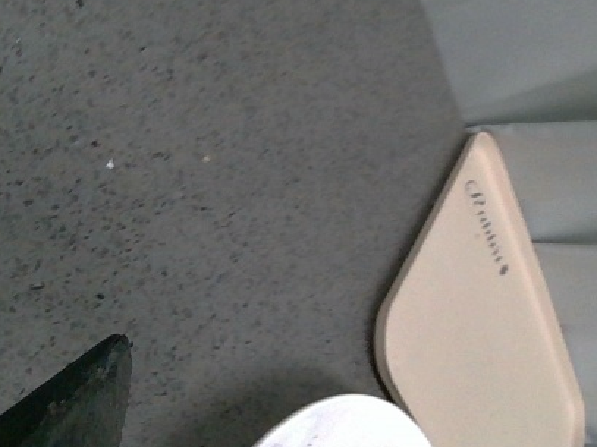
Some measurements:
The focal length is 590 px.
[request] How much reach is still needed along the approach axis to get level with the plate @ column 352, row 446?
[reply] ~0.109 m.
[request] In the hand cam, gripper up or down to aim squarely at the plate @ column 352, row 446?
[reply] Down.
